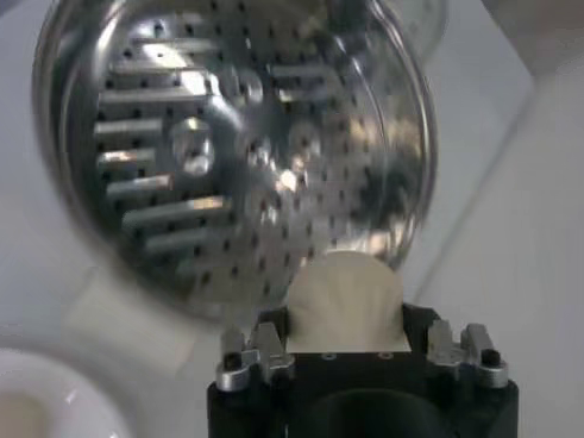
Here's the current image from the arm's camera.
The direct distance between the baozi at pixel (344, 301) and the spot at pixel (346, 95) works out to 8.5 inches.
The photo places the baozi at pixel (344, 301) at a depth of 8.4 inches.
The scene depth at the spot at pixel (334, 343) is 7.9 inches.
